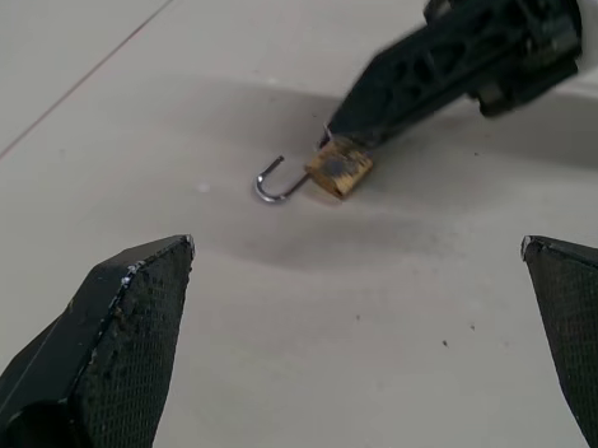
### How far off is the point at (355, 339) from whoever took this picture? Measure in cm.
17 cm

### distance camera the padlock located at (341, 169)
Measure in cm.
22 cm

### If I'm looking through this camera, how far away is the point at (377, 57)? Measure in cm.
17 cm

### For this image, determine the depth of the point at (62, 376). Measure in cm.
6 cm

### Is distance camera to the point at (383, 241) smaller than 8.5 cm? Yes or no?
No

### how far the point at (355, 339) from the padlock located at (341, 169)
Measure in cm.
8 cm

